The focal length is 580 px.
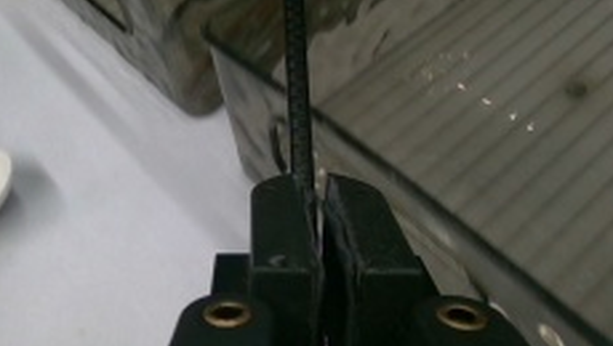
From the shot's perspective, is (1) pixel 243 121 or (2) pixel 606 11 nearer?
(1) pixel 243 121

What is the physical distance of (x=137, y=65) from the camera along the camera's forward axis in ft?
0.91

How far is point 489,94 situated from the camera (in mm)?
260

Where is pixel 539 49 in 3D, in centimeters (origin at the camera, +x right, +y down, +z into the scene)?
(10.5, -5.6, 27.4)

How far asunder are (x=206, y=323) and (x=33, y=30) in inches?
11.84

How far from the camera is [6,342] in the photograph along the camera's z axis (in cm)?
20.7

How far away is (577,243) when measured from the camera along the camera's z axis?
218 millimetres

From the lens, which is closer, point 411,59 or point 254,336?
point 254,336

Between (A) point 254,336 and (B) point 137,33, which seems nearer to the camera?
(A) point 254,336

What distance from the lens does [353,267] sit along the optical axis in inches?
2.99

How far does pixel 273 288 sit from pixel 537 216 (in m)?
0.17

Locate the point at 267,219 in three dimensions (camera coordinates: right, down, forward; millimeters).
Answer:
(-6, 7, 86)

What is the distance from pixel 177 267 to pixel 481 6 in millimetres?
194

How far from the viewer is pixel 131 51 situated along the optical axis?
0.27 m

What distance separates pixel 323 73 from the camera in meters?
0.25

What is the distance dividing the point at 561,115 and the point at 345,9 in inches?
3.96

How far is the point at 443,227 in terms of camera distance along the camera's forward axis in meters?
0.14

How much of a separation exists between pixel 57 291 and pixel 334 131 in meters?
0.13

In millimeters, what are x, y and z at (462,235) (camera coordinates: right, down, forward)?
(36, 14, 138)

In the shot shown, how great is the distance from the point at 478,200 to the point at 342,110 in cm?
7.0

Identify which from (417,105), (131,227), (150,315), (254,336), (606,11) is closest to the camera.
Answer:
(254,336)

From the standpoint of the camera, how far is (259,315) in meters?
0.07

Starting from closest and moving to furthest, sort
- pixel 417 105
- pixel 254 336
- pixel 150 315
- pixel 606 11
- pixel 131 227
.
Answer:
pixel 254 336 < pixel 150 315 < pixel 131 227 < pixel 417 105 < pixel 606 11
